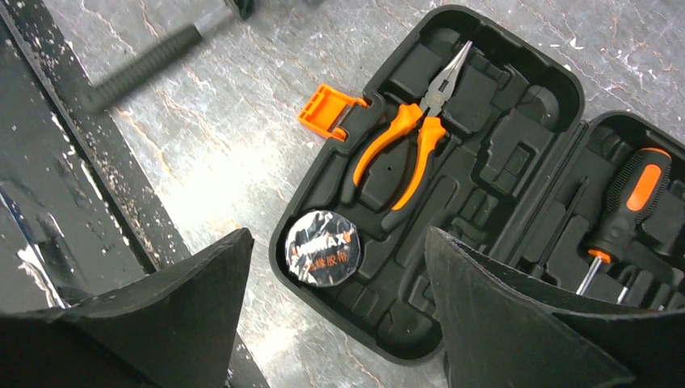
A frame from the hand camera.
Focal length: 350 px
Tell me whether the orange latch at pixel (331,103) is left or right of the orange-handled pliers at pixel (443,84) in the image.
Answer: left
Between the hammer at pixel (172,48) and the black case at pixel (519,155), which object is the closer one to the gripper's fingertips?
Answer: the black case
To place the black case at pixel (519,155) at the orange-handled pliers at pixel (443,84), would a person move it down or up in the picture?
Answer: up
